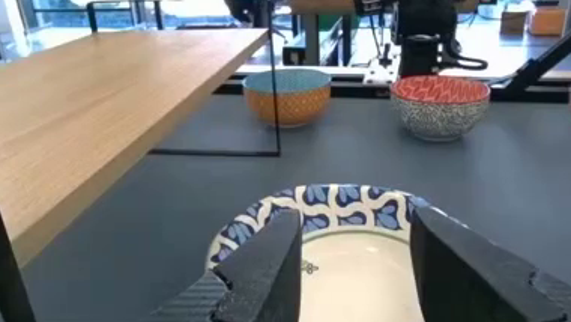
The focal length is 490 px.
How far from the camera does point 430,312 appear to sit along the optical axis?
92 millimetres

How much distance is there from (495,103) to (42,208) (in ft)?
2.17

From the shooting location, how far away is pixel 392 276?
0.37 meters

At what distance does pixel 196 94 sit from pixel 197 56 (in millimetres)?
99

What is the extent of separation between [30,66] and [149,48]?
9.9cm

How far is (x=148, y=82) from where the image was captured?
0.35 m

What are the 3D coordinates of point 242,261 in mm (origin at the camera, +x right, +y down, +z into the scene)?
(-7, 16, 79)

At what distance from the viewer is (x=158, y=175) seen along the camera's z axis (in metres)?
0.56

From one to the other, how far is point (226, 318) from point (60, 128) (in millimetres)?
241

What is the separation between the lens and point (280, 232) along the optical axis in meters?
0.09

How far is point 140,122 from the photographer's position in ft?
0.89

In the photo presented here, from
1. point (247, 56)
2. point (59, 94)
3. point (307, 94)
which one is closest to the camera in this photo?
point (59, 94)

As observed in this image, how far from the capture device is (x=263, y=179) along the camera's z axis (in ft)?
1.76

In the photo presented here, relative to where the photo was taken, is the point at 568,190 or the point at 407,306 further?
the point at 568,190

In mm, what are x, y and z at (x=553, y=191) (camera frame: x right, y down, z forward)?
(270, 31, 475)

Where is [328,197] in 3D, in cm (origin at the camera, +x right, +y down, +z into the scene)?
(3.7, 3.1, 41.1)

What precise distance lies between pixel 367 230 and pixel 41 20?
3.99m

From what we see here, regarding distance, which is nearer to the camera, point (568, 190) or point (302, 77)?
point (568, 190)

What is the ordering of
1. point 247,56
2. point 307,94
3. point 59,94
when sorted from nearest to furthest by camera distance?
point 59,94 < point 247,56 < point 307,94

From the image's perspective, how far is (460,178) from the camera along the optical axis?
0.51 metres

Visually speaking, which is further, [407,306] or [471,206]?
[471,206]

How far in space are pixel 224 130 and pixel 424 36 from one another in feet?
0.95

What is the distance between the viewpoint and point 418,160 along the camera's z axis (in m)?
0.55
